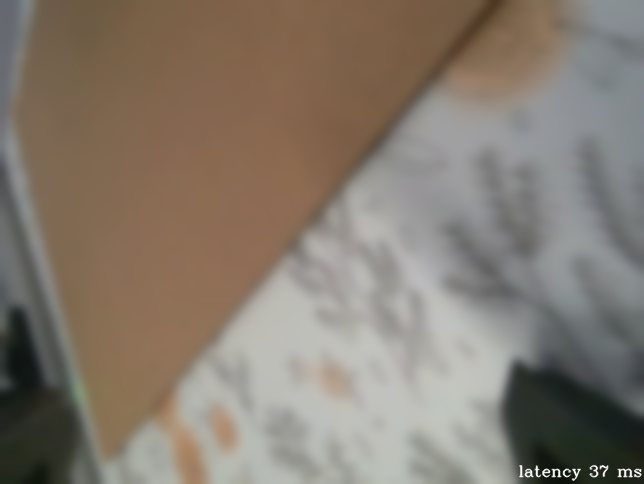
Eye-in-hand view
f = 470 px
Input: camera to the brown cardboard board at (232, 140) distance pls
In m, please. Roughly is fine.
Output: 0.16
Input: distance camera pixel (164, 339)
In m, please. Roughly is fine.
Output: 0.22
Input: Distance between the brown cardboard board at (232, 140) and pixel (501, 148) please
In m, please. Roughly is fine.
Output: 0.09
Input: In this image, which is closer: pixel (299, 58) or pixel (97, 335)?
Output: pixel (299, 58)
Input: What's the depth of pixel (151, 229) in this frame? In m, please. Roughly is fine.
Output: 0.22
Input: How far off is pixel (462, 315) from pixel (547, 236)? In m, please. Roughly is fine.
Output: 0.03
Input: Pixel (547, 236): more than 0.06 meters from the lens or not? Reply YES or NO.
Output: YES.
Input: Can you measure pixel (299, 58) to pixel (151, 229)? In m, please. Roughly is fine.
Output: 0.12
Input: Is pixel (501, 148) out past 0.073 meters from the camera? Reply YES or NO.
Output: YES.
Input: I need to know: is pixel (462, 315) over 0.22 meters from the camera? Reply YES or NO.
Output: NO.
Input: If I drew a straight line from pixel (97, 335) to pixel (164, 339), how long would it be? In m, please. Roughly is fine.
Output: 0.09
